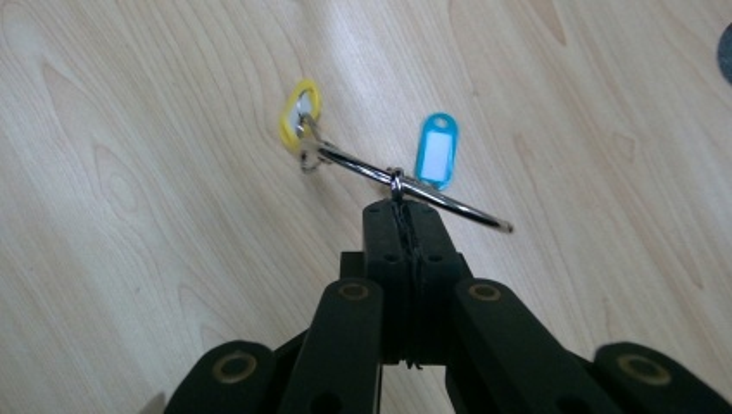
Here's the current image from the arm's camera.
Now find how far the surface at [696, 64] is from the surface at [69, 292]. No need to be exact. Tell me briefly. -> That's roughly 40 cm.
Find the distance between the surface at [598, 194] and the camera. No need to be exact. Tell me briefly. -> Around 23 cm.
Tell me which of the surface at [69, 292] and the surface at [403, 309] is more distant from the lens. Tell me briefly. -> The surface at [69, 292] is deeper.
